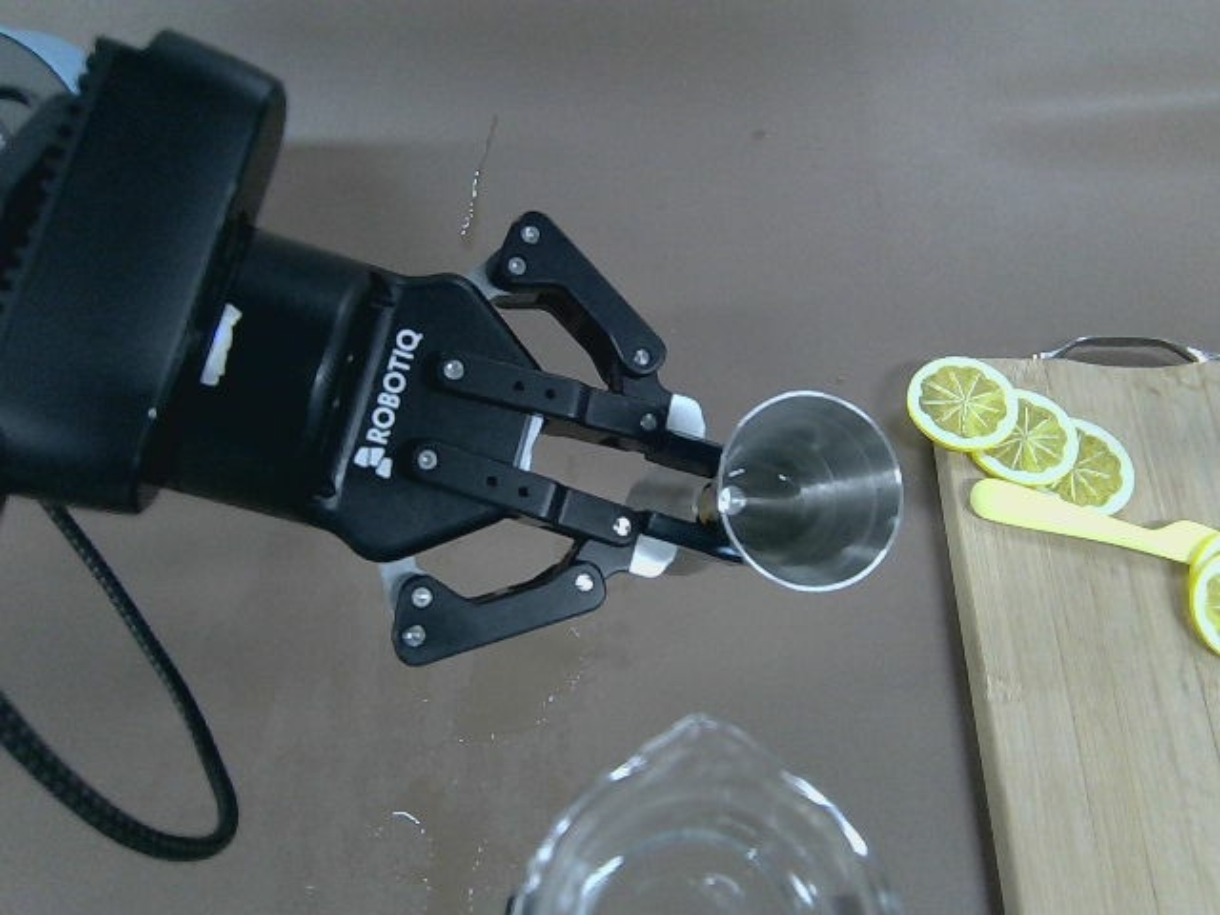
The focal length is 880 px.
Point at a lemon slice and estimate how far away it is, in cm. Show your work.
Pixel: (959, 401)
Endpoints: (908, 404), (1015, 404)
Span in pixels = 1015 - 908 = 107 px
Physical span ≈ 5.7 cm
Depth = focal length * physical span / span in pixels = 880 * 5.7 / 107 = 46.9 cm
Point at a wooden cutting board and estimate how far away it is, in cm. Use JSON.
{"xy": [1095, 687], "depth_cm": 43.2}
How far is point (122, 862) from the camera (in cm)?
40.6
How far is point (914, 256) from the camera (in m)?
0.55
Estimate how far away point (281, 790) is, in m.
0.42
